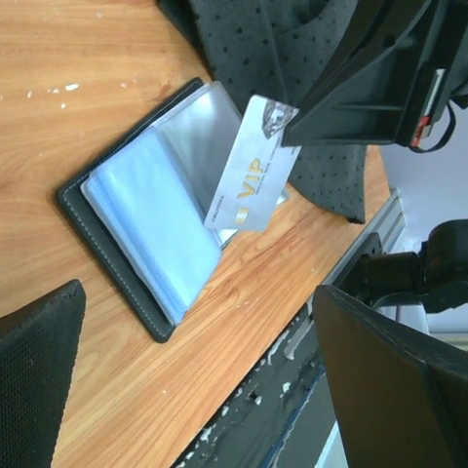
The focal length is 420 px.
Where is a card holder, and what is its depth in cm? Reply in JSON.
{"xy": [80, 214], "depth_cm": 20.2}
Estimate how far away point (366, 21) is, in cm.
25.9
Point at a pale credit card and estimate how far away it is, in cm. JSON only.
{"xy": [261, 160], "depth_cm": 26.2}
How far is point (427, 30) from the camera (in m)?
0.244
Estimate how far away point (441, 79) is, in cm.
25.8
